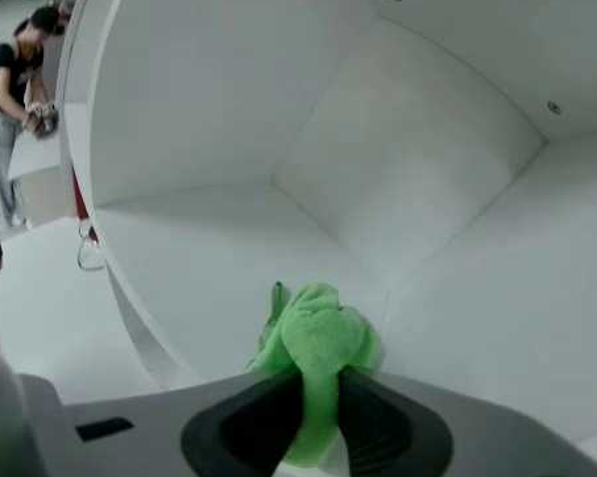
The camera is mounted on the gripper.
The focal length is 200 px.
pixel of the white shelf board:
column 200, row 249
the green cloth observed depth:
97mm
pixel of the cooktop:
cooktop not found
